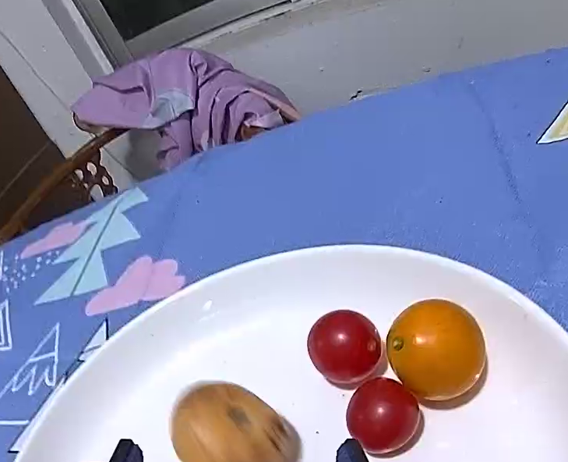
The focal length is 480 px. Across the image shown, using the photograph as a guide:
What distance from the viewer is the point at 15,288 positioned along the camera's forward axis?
1.388 ft

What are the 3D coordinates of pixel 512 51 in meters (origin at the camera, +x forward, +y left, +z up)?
(1.080, -0.583, 0.484)

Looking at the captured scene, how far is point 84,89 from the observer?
1243 mm

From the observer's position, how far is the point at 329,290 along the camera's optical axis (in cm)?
22.6

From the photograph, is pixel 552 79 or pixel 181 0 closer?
pixel 552 79

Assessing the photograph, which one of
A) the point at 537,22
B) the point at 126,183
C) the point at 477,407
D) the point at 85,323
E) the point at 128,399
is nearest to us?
the point at 477,407

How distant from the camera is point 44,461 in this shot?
0.629ft

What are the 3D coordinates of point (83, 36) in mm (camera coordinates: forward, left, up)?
(1219, 548, 585)

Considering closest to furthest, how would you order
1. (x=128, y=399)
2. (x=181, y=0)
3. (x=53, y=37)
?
(x=128, y=399), (x=53, y=37), (x=181, y=0)

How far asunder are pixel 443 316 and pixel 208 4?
128.9 cm

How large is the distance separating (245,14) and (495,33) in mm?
655

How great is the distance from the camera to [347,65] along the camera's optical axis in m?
1.171

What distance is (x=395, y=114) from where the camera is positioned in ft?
1.241

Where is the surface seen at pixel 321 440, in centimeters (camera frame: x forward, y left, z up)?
(18.3, -1.6, -8.5)

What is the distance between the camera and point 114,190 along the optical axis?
108.3 centimetres

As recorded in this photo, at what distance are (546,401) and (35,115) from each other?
1457mm

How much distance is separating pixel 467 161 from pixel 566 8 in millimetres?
1063

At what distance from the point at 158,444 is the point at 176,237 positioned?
0.586ft

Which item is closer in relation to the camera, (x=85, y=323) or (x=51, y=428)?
(x=51, y=428)

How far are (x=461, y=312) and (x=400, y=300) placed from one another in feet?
0.140

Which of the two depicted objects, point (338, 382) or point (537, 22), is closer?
point (338, 382)

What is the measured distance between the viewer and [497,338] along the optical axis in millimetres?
171

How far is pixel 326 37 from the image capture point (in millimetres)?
1139
